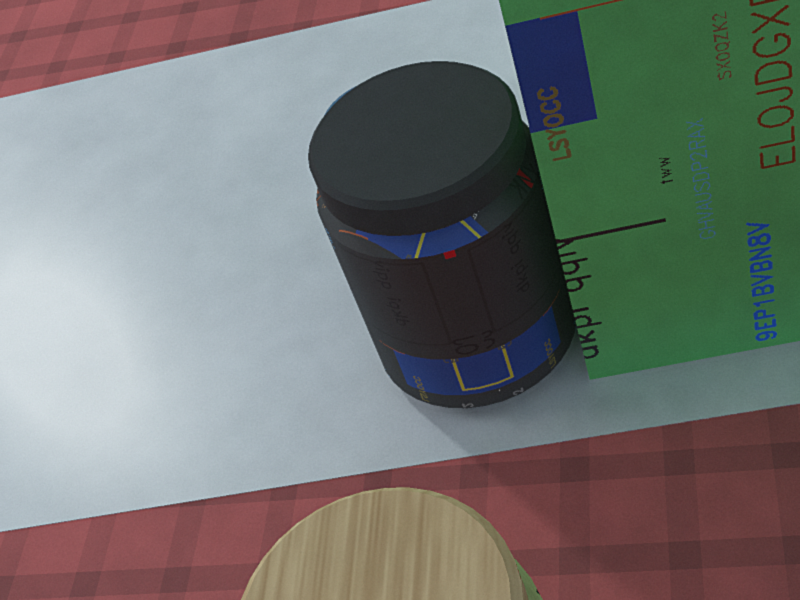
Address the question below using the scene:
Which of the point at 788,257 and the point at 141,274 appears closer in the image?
the point at 788,257

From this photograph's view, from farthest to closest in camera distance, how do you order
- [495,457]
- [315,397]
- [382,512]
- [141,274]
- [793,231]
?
[141,274], [315,397], [495,457], [793,231], [382,512]

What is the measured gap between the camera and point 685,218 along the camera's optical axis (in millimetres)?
383

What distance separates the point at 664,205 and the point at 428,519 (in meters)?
0.162

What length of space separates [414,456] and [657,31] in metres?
0.174

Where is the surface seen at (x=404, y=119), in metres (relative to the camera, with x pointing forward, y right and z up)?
(0.395, 0.001, 0.056)

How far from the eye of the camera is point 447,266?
0.385 metres

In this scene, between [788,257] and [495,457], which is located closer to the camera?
[788,257]

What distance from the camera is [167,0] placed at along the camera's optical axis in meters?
0.676

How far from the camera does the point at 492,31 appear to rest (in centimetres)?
58.5

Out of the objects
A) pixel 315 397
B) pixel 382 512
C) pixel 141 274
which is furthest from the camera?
pixel 141 274

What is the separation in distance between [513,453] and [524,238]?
0.078 meters

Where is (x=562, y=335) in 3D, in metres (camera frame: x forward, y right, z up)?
(0.436, 0.056, -0.012)

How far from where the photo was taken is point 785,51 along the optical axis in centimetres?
33.9

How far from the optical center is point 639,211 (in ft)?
1.248

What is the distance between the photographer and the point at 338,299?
497 millimetres

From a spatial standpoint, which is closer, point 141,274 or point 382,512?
point 382,512

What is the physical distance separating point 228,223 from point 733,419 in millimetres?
234

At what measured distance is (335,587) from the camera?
0.818 feet

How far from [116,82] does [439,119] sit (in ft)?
0.967

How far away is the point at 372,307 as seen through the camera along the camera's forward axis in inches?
16.30

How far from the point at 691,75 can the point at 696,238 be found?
6.3 cm

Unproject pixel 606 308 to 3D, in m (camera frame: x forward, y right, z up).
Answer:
(0.412, 0.067, -0.003)
